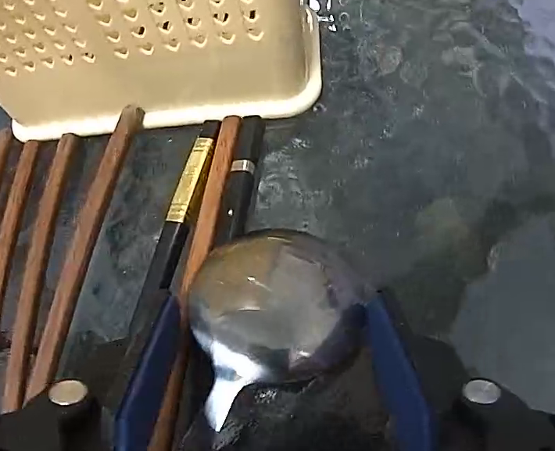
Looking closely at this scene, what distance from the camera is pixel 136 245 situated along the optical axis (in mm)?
157

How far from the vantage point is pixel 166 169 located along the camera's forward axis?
0.556ft

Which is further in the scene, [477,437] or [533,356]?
[533,356]

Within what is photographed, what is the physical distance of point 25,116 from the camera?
178 millimetres

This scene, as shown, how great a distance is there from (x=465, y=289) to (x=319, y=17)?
0.13 metres

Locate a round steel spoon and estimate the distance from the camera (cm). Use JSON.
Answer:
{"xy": [272, 311], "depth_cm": 11.3}

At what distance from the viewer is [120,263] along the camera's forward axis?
155 millimetres

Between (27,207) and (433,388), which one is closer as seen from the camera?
(433,388)

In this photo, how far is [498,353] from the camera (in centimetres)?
12.3

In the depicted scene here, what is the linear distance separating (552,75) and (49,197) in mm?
201

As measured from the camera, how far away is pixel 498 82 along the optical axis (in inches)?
6.51

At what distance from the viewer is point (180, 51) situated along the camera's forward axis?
0.15 metres

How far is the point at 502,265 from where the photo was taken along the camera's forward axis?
13.5 cm

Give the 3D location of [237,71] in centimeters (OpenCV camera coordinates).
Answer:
(-1.4, -5.3, 15.9)

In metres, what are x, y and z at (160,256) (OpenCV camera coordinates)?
(-0.037, 0.010, 0.149)

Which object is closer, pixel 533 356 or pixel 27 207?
pixel 533 356

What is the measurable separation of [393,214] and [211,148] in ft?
0.22

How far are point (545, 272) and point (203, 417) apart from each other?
4.26 inches
